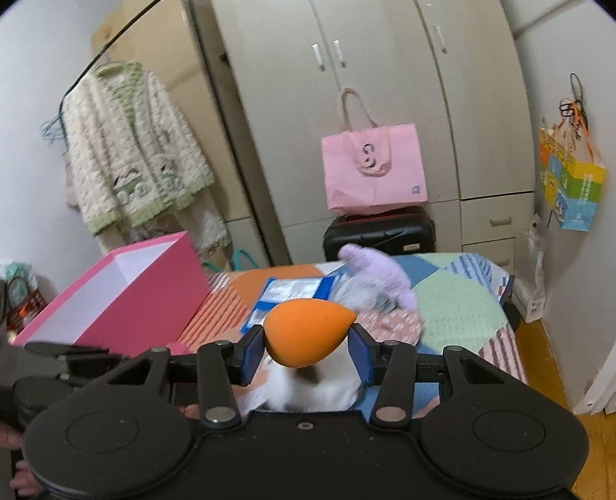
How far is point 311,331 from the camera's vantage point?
5.26 inches

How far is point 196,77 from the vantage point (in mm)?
1027

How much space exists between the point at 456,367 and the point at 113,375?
104mm

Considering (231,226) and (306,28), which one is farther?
(231,226)

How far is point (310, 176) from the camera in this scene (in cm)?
103.8

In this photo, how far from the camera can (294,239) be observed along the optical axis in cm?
116.5

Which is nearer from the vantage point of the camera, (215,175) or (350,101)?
(350,101)

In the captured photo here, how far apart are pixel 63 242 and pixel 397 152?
1.57 metres

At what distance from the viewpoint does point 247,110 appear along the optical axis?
3.159ft

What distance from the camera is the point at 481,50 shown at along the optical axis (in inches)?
27.13

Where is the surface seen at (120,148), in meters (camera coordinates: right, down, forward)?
(-0.653, -0.366, 0.813)

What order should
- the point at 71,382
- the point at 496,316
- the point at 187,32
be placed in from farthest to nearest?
1. the point at 187,32
2. the point at 496,316
3. the point at 71,382

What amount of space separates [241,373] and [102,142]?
103.2cm

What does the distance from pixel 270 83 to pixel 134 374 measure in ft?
3.44

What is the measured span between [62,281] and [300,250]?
1.23 metres

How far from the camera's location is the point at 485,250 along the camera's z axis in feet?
3.35

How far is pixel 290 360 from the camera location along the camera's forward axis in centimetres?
13.1

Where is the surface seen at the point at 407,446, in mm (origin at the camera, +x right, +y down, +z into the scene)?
(20, 39, 45)

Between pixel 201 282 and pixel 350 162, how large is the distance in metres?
0.63

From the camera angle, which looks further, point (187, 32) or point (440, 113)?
point (187, 32)

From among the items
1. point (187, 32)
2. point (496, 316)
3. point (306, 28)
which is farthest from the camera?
point (187, 32)

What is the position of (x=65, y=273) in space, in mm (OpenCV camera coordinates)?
(-1237, 99, 1082)

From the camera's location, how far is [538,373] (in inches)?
28.53
